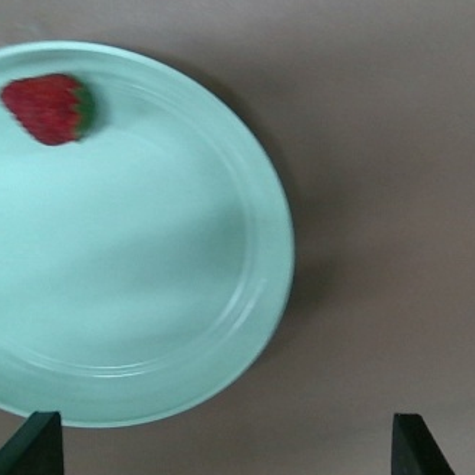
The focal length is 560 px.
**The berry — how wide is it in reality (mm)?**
I'd estimate 33 mm.

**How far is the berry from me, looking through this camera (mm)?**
The depth is 237 mm.

